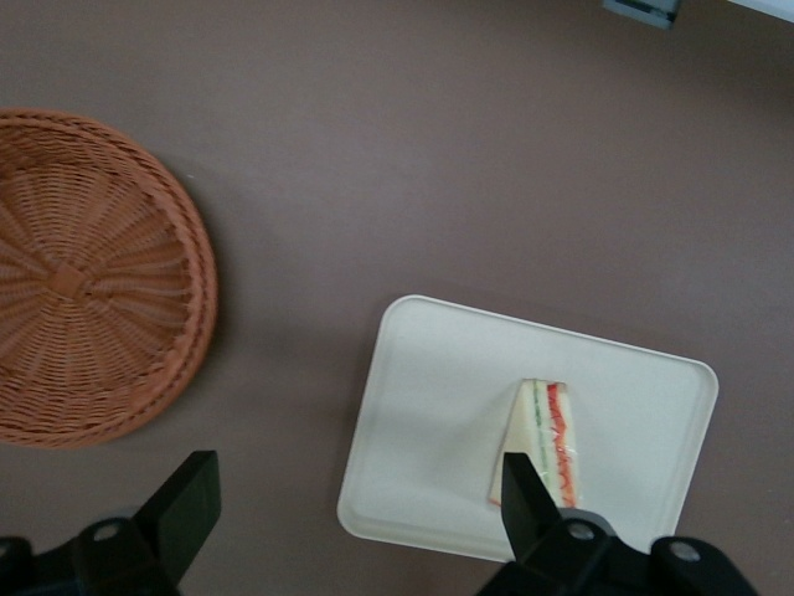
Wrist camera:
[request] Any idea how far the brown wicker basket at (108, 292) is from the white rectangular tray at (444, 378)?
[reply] approximately 0.34 metres
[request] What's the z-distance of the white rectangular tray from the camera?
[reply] approximately 0.50 metres
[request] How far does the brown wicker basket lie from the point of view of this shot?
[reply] approximately 0.45 metres
